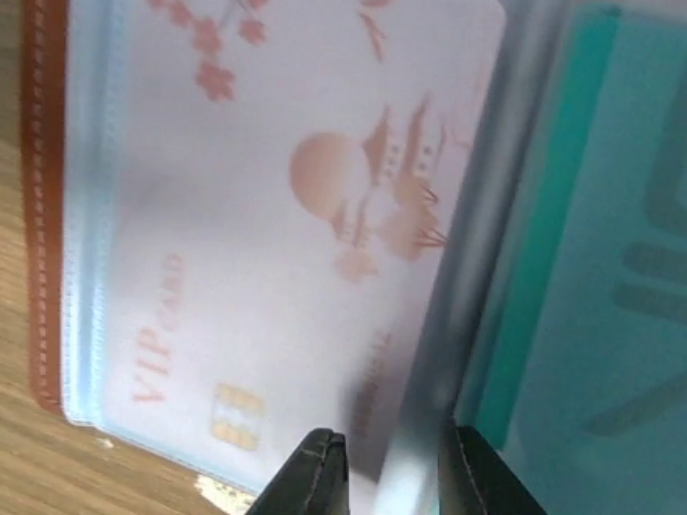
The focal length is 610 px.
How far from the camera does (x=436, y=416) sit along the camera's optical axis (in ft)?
0.318

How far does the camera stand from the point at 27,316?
0.429 ft

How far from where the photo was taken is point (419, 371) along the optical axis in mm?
94

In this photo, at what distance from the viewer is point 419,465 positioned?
0.331 ft

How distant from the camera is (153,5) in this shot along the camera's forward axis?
0.299 ft

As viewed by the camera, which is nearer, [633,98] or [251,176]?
[633,98]

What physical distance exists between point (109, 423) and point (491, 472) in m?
0.078

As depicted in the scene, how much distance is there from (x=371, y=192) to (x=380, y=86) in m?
0.015

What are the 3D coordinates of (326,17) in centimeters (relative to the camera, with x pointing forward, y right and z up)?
(8.3, -0.2, 3.3)

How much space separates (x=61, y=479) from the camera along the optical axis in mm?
142

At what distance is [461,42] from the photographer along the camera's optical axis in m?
0.078

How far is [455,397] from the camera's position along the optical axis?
9.5 centimetres

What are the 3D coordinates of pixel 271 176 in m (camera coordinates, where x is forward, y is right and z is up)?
(0.092, -0.011, 0.012)

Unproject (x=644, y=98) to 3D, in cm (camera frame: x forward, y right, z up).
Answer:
(7.2, 3.7, 1.9)

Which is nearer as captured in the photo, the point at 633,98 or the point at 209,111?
the point at 633,98

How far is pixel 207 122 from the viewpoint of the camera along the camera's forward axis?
9.3 cm

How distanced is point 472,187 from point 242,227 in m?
0.036

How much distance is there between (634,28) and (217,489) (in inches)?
4.43

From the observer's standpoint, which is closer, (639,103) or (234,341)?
(639,103)

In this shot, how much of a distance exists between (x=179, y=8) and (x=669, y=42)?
0.218ft

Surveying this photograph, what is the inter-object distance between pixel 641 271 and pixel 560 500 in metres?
0.038
